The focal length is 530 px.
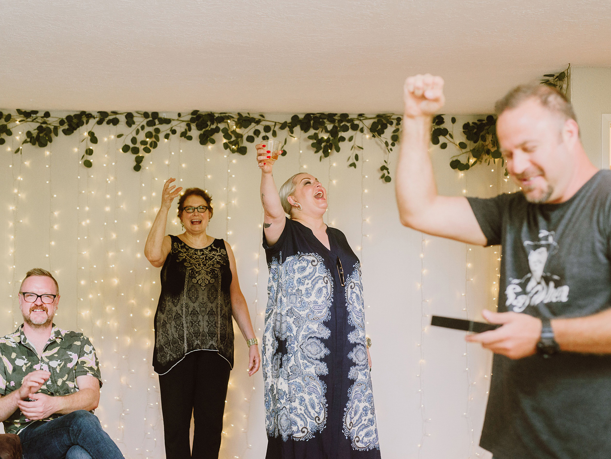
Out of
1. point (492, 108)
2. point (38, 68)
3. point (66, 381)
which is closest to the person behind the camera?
point (66, 381)

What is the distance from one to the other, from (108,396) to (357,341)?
199cm

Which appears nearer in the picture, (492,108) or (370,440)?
(370,440)

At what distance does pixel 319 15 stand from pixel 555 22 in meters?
1.00

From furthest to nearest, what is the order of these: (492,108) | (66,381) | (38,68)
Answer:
(492,108) > (38,68) > (66,381)

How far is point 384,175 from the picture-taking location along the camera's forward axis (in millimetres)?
3595

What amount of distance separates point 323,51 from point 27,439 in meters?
2.10

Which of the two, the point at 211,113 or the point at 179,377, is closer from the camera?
the point at 179,377

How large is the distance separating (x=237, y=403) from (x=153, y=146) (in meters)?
1.78

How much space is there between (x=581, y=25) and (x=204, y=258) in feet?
7.14

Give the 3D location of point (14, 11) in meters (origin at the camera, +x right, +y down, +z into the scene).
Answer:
(-1.18, -0.88, 2.14)

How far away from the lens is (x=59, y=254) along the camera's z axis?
3512 millimetres

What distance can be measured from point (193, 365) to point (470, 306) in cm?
188

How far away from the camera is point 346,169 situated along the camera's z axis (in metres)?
3.63

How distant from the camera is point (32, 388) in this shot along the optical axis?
6.38 feet

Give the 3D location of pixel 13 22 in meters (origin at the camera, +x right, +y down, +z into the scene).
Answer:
(-1.24, -0.88, 2.24)

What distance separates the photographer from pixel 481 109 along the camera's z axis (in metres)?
3.49

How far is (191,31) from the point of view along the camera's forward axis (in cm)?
233

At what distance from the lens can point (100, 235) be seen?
3531mm

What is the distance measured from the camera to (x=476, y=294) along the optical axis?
11.8 feet

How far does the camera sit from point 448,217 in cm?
115

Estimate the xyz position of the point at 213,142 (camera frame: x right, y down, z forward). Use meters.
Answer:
(-0.62, -0.59, 3.58)

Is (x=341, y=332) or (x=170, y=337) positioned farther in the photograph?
(x=170, y=337)
